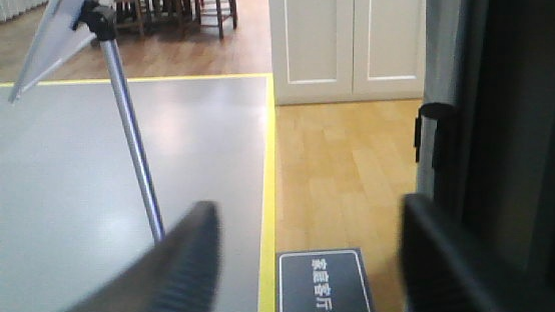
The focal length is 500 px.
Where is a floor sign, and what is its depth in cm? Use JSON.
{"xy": [328, 301], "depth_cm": 156.1}
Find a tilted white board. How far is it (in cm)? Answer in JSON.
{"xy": [70, 11], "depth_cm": 71.5}
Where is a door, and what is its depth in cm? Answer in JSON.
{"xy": [391, 7], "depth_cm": 280.0}
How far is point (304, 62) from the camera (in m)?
2.916
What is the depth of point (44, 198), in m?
2.133
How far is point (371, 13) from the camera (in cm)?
280.7
